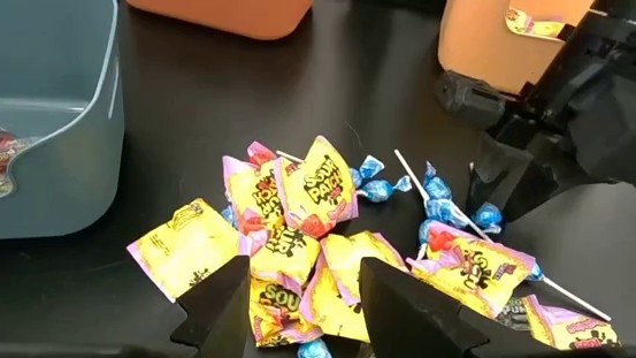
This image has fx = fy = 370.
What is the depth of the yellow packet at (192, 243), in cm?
27.5
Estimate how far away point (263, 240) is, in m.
0.266
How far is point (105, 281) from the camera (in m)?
0.278
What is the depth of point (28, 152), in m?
0.209
